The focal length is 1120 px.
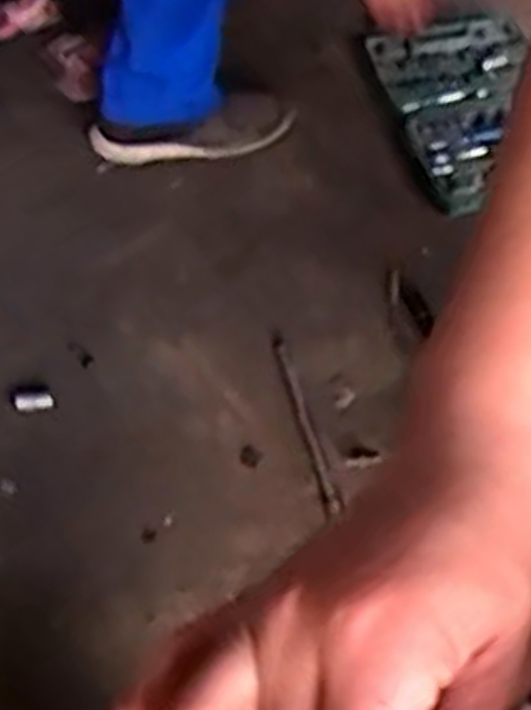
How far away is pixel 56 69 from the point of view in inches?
65.68

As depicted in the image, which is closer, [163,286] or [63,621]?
[63,621]

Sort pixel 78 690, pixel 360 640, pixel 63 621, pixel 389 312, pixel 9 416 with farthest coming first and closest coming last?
pixel 389 312
pixel 9 416
pixel 63 621
pixel 78 690
pixel 360 640

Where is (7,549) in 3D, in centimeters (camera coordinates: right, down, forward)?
(-26.6, 20.1, 118.0)

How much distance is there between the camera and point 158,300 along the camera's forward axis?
4.548 feet

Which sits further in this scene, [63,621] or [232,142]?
[232,142]

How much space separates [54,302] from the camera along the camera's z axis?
4.623 ft

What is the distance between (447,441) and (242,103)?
131.0cm

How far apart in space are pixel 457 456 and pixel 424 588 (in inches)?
1.76

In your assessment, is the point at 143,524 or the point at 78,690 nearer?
the point at 78,690

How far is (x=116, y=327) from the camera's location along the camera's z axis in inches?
53.71

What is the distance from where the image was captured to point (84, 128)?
155.2 cm

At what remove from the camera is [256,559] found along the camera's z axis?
1.152 m

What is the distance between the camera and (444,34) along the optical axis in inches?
67.14

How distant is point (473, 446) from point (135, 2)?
46.33 inches

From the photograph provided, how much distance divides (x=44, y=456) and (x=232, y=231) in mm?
397

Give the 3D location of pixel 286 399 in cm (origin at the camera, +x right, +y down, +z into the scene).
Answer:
(2.5, 5.2, 130.2)

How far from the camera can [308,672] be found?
0.875ft

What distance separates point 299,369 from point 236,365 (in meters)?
0.076

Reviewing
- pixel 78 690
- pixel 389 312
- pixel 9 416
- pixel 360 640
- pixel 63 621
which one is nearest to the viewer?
pixel 360 640

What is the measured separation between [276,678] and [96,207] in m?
1.304

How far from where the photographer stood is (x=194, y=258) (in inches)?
55.97

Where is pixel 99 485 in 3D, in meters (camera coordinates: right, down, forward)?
(-0.180, 0.142, 1.236)
